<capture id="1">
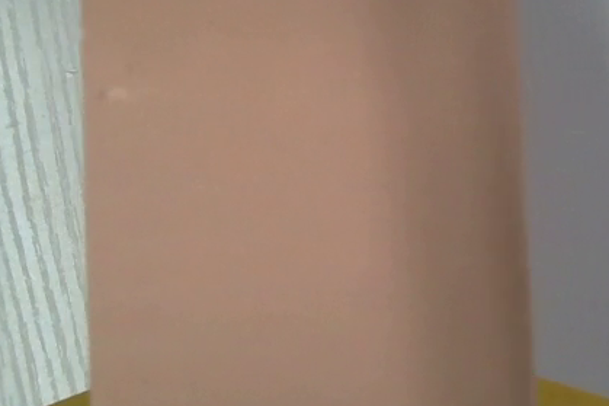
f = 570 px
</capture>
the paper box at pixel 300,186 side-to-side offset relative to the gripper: Left: 3 mm.
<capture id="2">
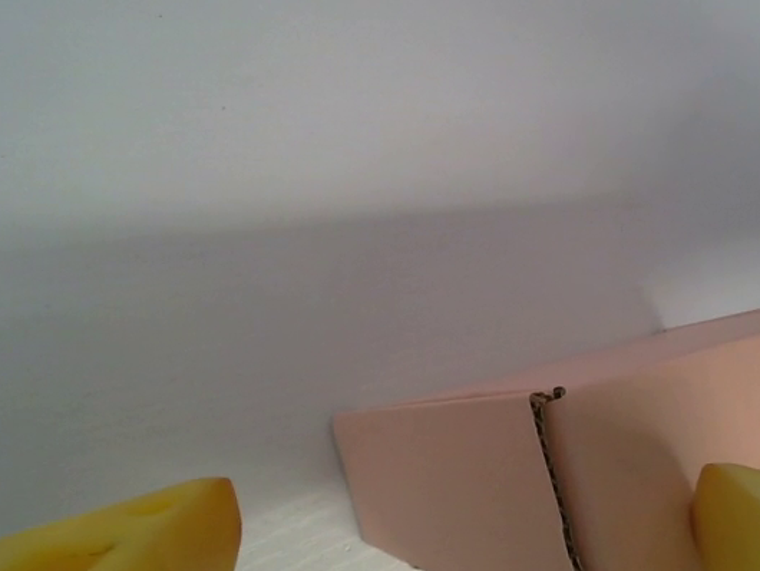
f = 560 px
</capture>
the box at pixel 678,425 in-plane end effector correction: Right: 38 mm, then up: 10 mm.
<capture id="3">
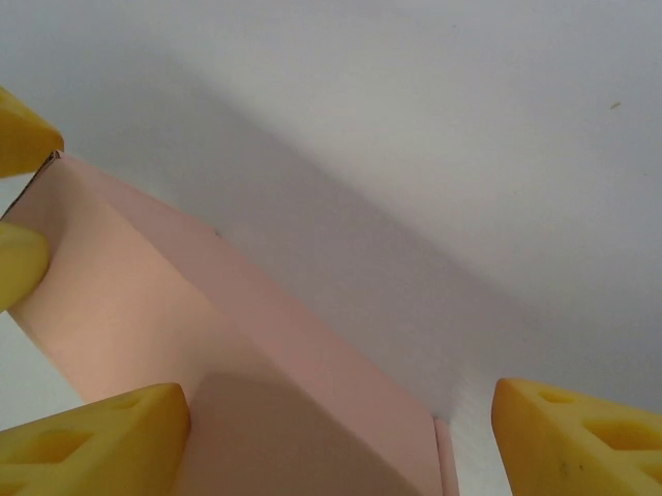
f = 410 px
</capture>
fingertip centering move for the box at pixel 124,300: Left: 58 mm, then up: 11 mm.
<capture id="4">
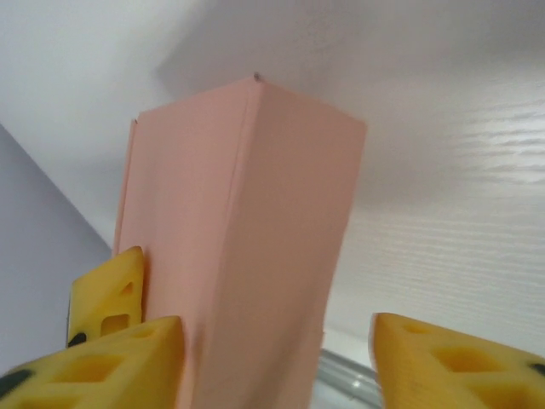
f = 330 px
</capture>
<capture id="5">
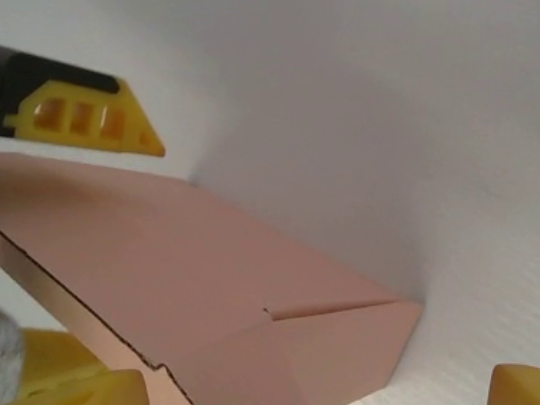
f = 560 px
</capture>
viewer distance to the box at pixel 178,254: 187 mm.
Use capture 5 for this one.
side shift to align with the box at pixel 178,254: Left: 45 mm.
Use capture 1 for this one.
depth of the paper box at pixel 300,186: 51 mm.
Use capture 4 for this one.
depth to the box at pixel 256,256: 88 mm.
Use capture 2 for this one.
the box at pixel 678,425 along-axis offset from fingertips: 8 mm.
